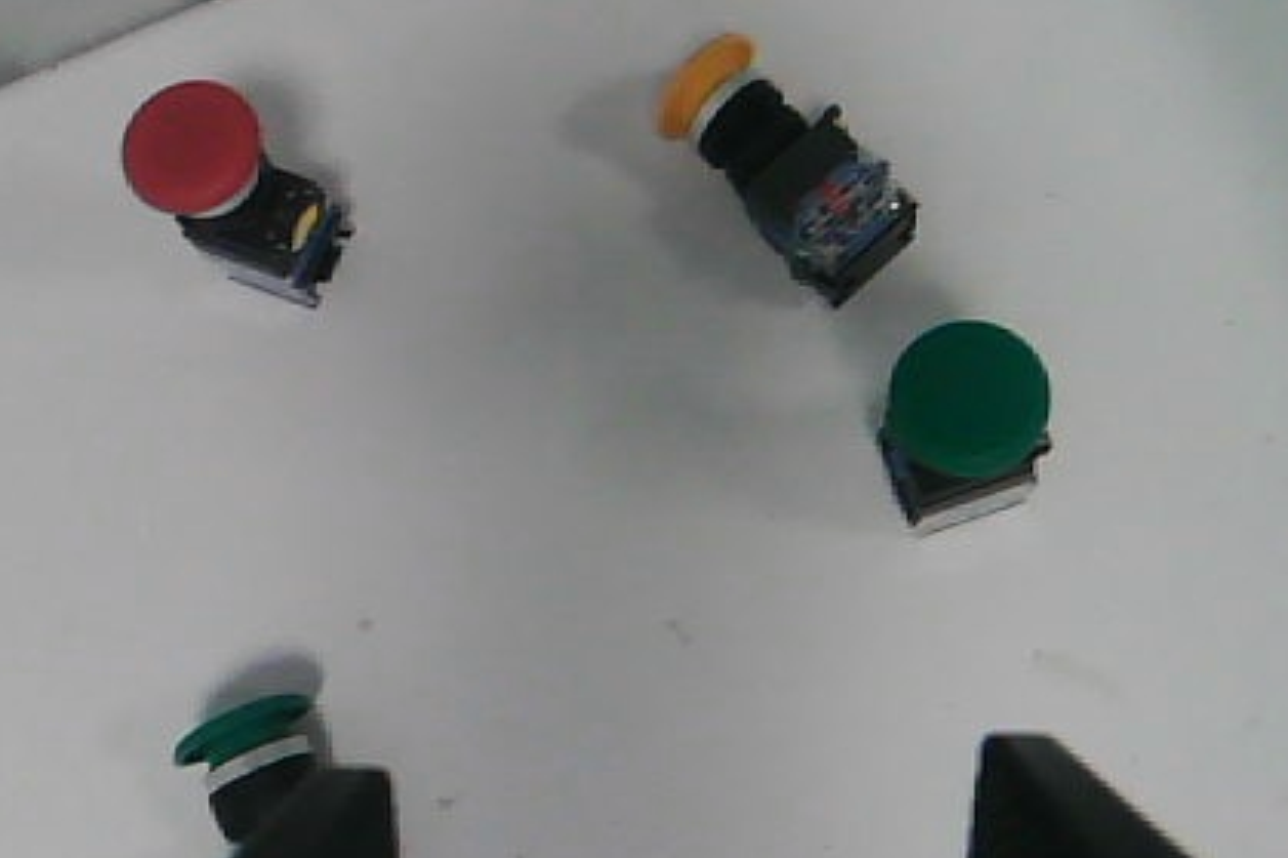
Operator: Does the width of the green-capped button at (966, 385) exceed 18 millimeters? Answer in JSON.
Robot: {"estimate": true}
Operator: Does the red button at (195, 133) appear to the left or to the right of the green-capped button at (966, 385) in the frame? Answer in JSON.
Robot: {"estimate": "left"}
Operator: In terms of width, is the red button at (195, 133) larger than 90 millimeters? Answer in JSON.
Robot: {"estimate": false}
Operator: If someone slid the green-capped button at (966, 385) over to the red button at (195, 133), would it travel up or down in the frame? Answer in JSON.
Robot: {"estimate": "up"}
